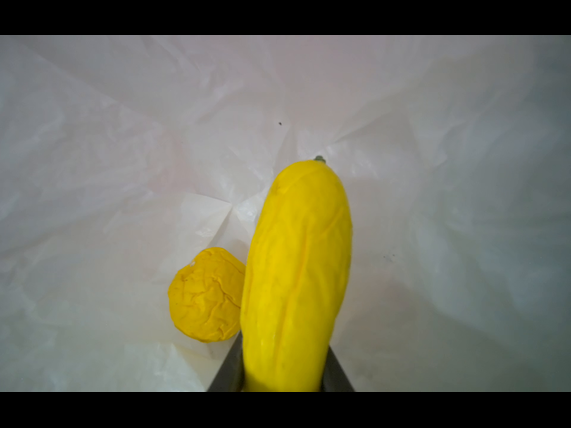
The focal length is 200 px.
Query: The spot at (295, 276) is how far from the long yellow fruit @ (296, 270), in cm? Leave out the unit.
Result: 0.2
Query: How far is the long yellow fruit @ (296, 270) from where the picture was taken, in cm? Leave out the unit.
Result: 6.6
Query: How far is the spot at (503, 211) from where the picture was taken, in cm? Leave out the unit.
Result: 14.2
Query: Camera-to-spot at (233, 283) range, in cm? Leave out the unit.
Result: 15.7
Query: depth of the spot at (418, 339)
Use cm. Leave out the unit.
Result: 12.6
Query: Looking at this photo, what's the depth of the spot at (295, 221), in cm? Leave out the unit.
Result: 6.9
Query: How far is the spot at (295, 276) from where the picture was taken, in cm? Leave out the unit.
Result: 6.6
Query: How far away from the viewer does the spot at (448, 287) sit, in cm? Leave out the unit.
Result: 13.4
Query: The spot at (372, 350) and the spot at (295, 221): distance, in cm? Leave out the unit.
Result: 11.7
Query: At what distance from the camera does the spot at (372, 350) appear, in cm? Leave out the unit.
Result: 13.3
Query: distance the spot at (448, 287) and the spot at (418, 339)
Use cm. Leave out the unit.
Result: 3.9
